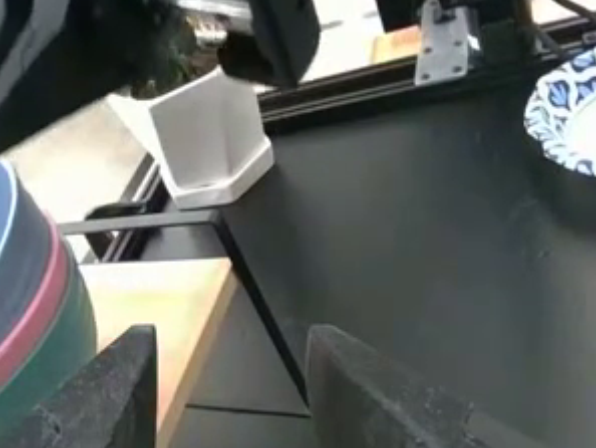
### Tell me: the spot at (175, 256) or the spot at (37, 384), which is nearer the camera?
spot at (37, 384)

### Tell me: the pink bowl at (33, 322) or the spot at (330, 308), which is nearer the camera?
pink bowl at (33, 322)

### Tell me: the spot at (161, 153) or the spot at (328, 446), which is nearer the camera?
spot at (328, 446)

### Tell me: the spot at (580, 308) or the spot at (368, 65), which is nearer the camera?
spot at (580, 308)

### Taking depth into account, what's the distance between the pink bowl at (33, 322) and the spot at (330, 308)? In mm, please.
316

